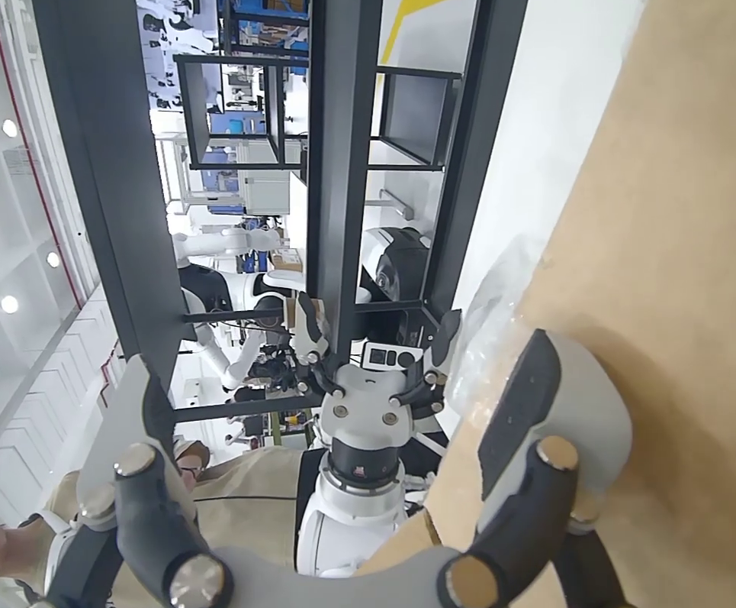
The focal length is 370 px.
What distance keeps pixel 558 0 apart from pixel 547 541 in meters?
0.374

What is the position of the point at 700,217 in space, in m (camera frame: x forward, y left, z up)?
(0.077, -0.071, 0.018)

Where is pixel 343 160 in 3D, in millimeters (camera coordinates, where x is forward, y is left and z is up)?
(528, 36, 199)

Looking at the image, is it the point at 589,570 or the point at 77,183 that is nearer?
the point at 589,570

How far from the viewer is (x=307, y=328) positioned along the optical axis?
27.3cm

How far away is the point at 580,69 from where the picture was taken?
10.73 inches

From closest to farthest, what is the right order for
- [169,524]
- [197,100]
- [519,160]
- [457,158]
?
[169,524] < [519,160] < [457,158] < [197,100]

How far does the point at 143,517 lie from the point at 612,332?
0.116m

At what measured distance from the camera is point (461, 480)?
0.176 metres

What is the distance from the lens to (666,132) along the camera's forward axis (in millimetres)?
81

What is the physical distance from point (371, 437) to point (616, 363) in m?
0.203

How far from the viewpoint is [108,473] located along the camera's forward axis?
0.247 ft

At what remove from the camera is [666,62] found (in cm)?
7.9

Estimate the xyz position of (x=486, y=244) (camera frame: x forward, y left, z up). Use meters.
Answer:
(0.403, -0.127, 0.060)

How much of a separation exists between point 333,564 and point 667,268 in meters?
0.334

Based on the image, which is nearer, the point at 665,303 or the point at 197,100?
the point at 665,303

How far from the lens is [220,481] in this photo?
31.20 inches

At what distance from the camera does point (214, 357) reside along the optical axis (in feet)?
5.173

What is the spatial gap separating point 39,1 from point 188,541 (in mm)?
530

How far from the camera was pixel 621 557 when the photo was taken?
99mm

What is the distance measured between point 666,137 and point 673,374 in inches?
2.14

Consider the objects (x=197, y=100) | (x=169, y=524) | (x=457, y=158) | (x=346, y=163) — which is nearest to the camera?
(x=169, y=524)

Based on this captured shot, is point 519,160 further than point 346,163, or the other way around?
point 346,163
